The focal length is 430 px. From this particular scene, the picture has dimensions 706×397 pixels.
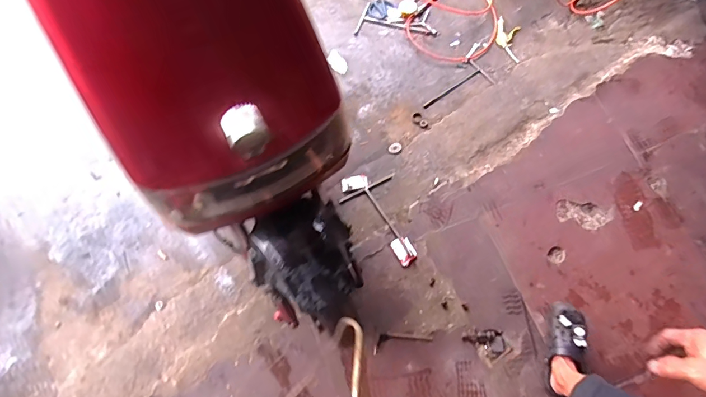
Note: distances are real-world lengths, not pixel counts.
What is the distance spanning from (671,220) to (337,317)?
43.73 inches

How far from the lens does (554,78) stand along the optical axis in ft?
5.134

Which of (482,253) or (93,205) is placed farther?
(93,205)

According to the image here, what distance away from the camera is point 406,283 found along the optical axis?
128.6 cm

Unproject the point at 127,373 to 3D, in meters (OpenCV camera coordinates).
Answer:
(-0.650, 0.509, 1.281)

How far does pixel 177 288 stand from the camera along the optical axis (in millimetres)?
1364

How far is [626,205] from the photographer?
1314mm

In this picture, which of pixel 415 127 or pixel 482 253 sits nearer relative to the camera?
pixel 482 253

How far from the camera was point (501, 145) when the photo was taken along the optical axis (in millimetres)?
1454

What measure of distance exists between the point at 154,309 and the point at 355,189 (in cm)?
72.1

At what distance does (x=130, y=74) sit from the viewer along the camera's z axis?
2.163 feet

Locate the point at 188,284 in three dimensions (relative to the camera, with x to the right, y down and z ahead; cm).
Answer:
(-50.5, 26.8, 136.2)

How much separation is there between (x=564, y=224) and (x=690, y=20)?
3.216 feet

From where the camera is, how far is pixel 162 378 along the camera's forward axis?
4.036 ft

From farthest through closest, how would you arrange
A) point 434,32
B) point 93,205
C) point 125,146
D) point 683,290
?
point 434,32 > point 93,205 > point 683,290 > point 125,146

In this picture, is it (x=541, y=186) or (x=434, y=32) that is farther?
(x=434, y=32)

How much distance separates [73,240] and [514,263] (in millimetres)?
1411

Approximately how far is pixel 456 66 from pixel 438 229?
2.275 feet

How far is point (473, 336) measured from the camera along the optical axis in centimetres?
121.3

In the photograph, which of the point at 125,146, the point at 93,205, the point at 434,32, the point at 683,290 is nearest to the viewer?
the point at 125,146

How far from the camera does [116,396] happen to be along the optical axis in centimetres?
124.3

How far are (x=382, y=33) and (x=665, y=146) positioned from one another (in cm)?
110.2

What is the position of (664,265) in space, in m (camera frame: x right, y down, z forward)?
(0.954, 0.205, 1.247)
